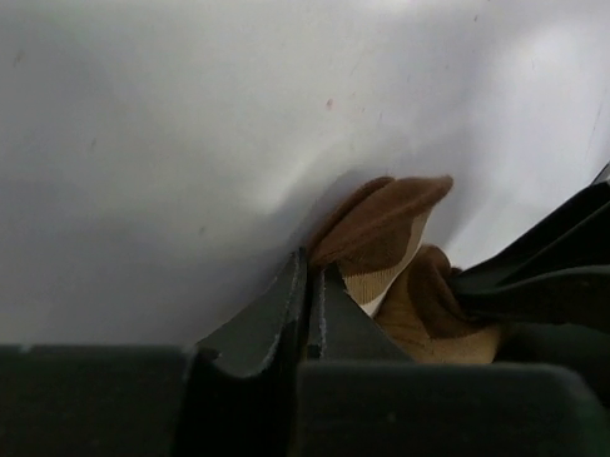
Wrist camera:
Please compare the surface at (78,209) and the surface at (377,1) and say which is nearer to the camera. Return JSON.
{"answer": "surface at (78,209)"}
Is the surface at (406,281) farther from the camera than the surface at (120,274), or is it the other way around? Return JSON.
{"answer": "surface at (406,281)"}
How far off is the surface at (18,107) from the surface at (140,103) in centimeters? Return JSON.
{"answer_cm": 2.4}
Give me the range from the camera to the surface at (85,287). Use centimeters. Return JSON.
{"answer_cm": 10.7}
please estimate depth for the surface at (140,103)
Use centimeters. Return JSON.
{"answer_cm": 10.5}
